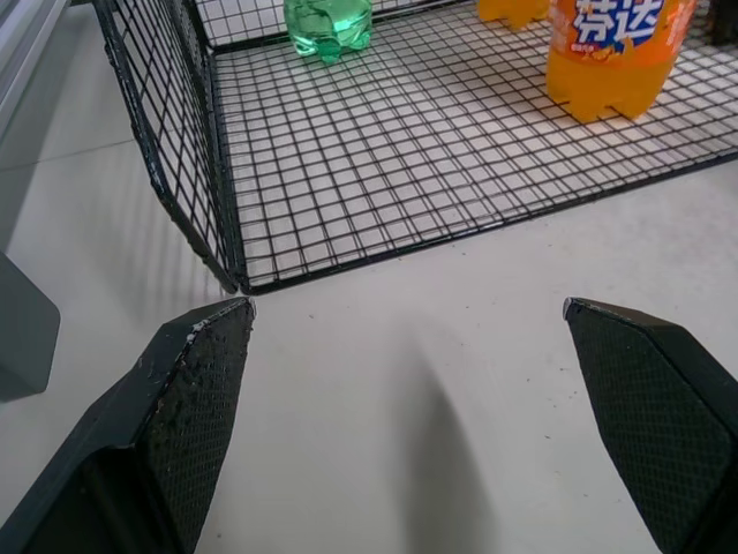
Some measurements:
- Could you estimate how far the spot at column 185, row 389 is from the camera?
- 6.8 cm.
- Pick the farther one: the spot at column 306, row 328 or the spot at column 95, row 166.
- The spot at column 95, row 166.
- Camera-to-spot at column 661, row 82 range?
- 21.9 cm.
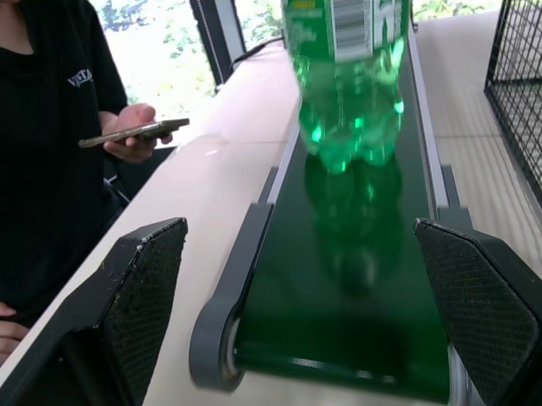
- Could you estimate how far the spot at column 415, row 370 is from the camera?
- 11.2 cm.
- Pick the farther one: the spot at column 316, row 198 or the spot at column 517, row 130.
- The spot at column 517, row 130.
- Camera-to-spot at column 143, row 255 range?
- 7.1 cm.
